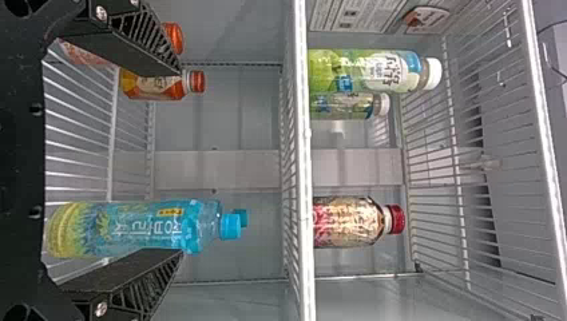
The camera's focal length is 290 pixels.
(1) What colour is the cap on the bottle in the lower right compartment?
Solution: The cap is red.
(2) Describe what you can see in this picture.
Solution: Several drink bottles lie in a white wire rack with a divider down the middle, with black gripper fingers at the left edge.
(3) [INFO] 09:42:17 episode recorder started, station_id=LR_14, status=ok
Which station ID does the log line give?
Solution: The station ID is LR_14.
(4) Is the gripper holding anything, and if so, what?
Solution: The gripper's fingers are apart and it does not appear to be holding anything.
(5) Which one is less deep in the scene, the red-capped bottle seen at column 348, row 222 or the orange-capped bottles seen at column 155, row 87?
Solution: red-capped bottle
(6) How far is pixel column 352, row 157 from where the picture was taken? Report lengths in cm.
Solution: 65
